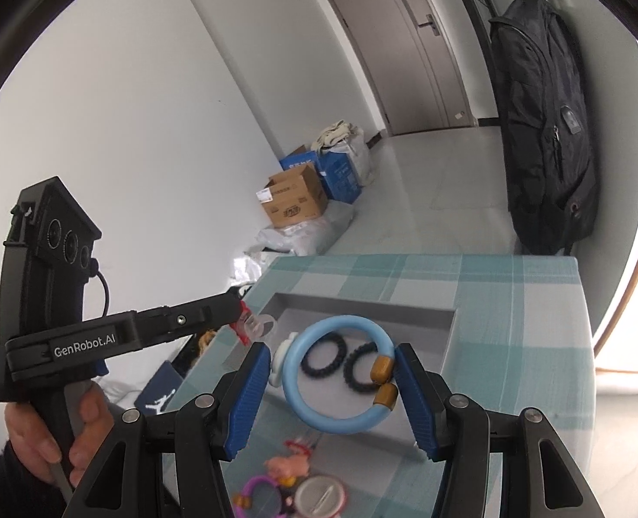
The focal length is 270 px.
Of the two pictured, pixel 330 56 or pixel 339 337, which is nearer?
pixel 339 337

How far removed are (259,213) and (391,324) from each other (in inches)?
47.36

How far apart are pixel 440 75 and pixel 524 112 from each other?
211.7 centimetres

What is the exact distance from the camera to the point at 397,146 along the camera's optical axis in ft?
6.75

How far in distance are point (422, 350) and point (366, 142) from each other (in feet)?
7.58

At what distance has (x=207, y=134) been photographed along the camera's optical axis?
106.0 centimetres

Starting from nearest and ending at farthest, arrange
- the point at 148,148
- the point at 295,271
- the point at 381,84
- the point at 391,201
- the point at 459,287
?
the point at 459,287
the point at 295,271
the point at 148,148
the point at 391,201
the point at 381,84

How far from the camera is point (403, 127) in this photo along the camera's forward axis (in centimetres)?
224.9

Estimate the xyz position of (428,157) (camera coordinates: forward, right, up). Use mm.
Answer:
(1632, 738, 707)

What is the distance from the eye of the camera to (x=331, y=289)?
0.34 meters

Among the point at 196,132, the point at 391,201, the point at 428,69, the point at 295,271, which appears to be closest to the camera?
the point at 295,271

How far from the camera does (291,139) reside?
1.51 m

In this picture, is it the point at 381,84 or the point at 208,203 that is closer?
the point at 208,203

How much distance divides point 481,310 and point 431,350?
6.9 cm

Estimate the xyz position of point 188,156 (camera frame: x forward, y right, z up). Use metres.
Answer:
(1.005, -0.569, 0.455)

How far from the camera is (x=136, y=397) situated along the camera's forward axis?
78.3 cm

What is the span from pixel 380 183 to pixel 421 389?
5.311ft

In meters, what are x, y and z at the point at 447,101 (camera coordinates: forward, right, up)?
(1.838, 1.087, 1.397)

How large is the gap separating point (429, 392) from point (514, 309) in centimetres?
19.0

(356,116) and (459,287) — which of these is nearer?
(459,287)

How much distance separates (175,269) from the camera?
100.2cm

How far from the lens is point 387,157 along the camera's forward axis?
1.93 meters

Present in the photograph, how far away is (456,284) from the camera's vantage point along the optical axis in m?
0.26
